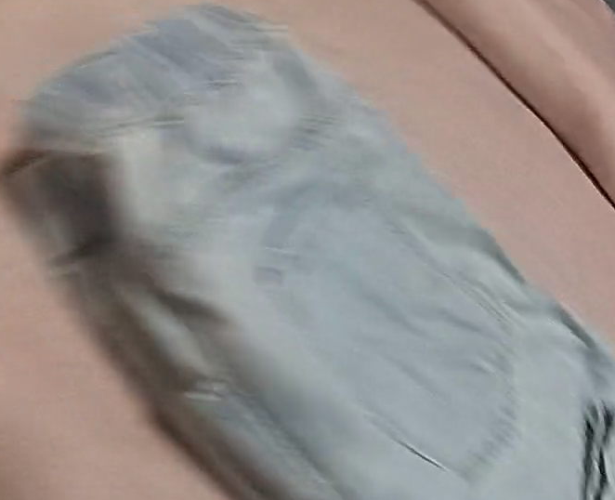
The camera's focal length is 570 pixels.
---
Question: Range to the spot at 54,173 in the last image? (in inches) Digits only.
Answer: 5.4

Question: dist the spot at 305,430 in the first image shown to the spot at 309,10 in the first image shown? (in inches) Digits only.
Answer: 11.0

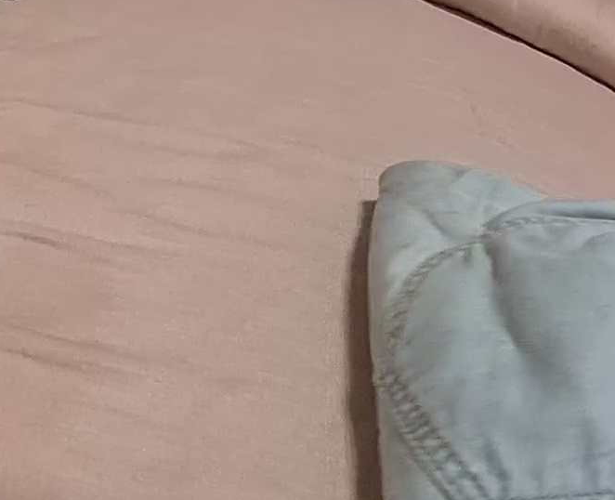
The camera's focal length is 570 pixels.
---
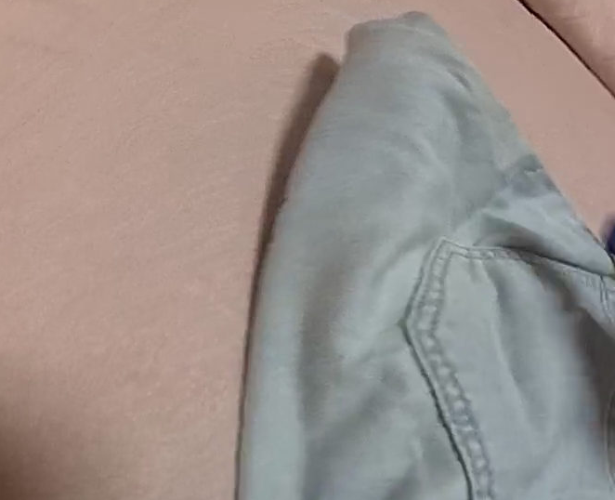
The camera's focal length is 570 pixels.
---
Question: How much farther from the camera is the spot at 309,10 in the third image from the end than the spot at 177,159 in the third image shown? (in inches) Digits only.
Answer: 7.7

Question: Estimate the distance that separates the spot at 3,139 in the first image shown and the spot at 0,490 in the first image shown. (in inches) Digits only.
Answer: 4.0

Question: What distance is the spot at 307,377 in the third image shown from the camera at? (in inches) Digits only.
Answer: 5.0

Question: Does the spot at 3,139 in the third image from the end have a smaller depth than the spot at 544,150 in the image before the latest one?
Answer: yes

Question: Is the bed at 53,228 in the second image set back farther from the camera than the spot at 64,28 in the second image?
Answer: no

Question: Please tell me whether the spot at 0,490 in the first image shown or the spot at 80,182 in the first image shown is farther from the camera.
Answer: spot at 80,182 in the first image shown

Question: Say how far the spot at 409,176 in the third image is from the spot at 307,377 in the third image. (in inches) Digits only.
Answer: 2.7

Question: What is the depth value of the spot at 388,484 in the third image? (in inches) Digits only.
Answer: 4.5

